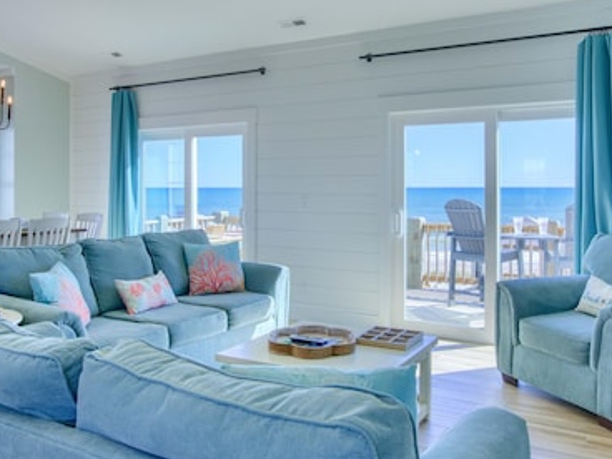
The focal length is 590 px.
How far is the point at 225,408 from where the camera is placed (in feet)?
3.42

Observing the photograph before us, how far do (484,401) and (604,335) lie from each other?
2.66 feet

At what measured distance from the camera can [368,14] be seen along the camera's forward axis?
469 centimetres

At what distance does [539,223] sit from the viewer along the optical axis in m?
4.58

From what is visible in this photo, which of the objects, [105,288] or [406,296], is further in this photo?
[406,296]

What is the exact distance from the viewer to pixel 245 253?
586cm

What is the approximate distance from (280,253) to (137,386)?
4.51 metres

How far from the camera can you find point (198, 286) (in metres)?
4.25

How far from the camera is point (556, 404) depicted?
3.62m

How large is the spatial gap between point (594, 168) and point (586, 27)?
1.04 metres

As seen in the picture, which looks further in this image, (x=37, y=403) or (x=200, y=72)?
(x=200, y=72)

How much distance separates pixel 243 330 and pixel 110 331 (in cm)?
100

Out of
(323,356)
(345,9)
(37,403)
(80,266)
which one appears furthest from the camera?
(345,9)

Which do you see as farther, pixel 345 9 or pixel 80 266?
pixel 345 9

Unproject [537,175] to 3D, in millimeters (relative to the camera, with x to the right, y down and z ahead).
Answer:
(1790, -423, 4558)

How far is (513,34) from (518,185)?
1.17 meters

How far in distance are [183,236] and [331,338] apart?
6.00 ft

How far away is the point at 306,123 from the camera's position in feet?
17.7

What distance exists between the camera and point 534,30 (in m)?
4.37

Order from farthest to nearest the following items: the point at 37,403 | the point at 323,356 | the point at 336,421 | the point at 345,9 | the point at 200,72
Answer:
the point at 200,72 > the point at 345,9 > the point at 323,356 > the point at 37,403 > the point at 336,421

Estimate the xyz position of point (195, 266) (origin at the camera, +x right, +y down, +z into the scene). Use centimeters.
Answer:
(-80, 26, 428)

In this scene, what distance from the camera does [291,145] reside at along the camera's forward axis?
550cm

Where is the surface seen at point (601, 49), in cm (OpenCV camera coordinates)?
(204, -125, 402)
